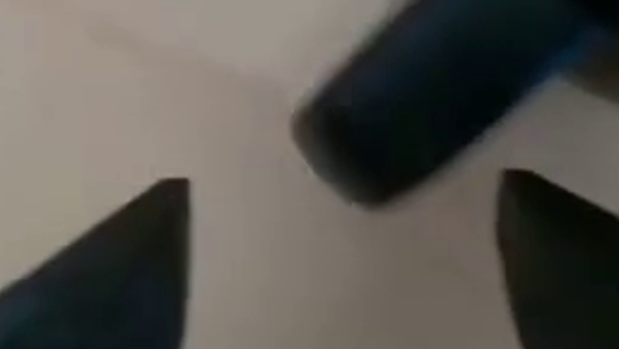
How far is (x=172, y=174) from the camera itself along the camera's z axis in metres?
0.189

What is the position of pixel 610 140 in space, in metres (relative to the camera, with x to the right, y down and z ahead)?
(0.065, -0.008, 0.172)

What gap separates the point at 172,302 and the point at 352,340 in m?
0.101

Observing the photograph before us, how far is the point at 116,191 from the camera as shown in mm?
192

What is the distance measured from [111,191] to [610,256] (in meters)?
0.135

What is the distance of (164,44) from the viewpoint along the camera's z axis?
186mm

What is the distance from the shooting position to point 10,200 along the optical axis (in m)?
0.196

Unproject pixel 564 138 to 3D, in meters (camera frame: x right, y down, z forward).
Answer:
(0.055, -0.008, 0.173)

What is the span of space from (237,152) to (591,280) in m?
0.113

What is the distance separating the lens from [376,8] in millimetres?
177

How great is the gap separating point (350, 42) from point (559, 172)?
54mm

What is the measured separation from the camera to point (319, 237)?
184mm

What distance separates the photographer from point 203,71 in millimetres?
185

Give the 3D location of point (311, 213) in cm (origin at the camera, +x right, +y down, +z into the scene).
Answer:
(0.0, 0.9, 18.4)

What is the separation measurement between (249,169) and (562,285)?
0.344ft

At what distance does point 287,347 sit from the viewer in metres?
0.189

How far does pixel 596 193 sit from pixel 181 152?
9.4 centimetres

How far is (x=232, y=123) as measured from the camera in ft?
0.607
